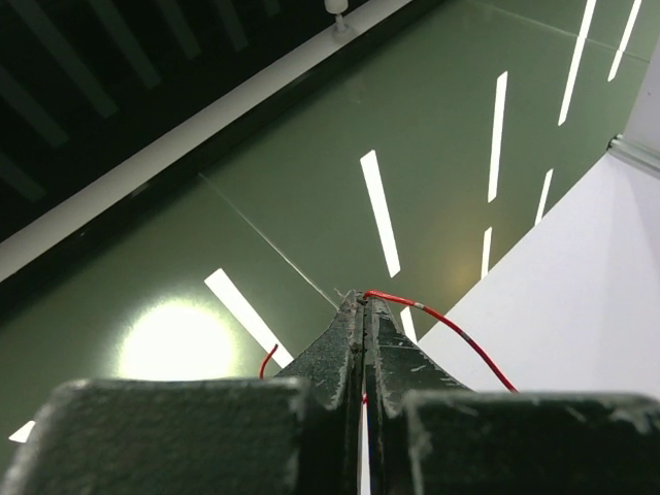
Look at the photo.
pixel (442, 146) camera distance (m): 1.21
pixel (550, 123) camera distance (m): 1.17
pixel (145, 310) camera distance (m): 1.13
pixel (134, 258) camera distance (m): 1.23
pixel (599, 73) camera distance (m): 1.23
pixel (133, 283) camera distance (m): 1.18
